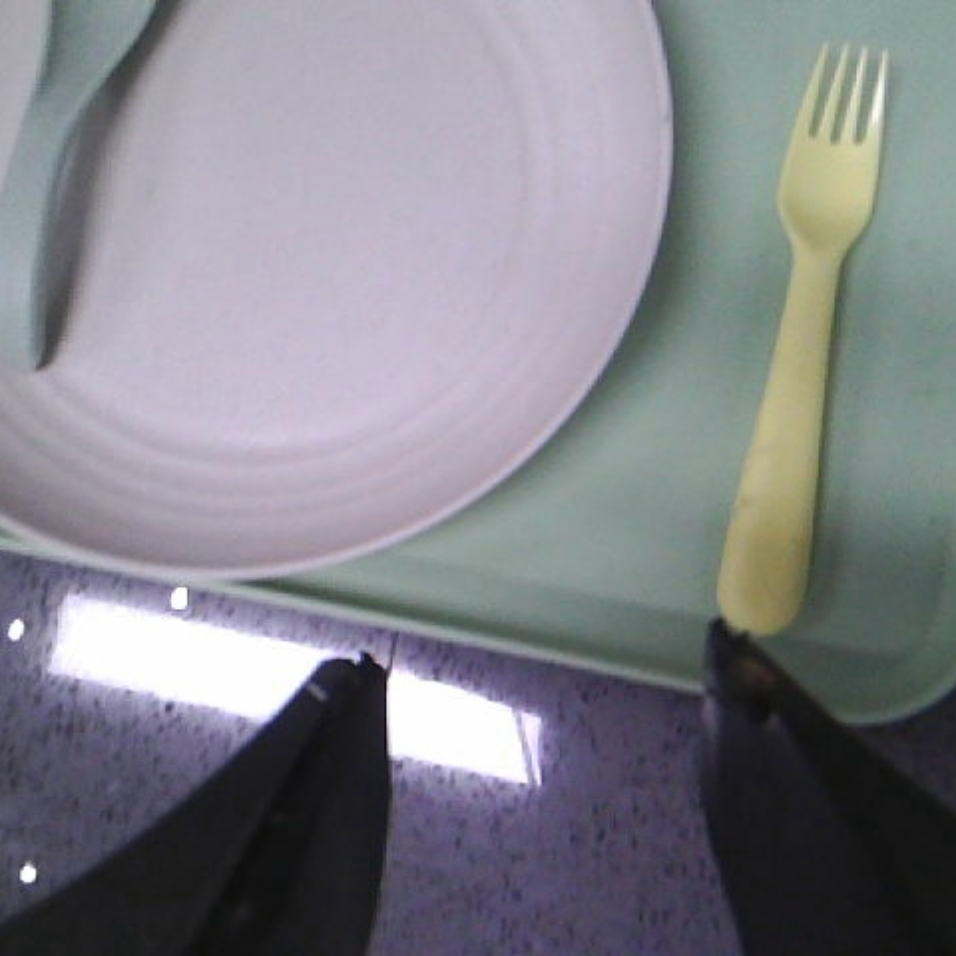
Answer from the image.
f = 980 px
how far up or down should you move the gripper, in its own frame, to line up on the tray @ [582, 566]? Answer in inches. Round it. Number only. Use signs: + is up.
-2
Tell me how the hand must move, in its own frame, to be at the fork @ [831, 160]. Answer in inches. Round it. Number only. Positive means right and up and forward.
(3, 2, 7)
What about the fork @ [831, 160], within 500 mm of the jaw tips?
Yes.
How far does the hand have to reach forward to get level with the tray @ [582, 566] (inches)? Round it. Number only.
5
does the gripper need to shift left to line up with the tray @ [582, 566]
No.
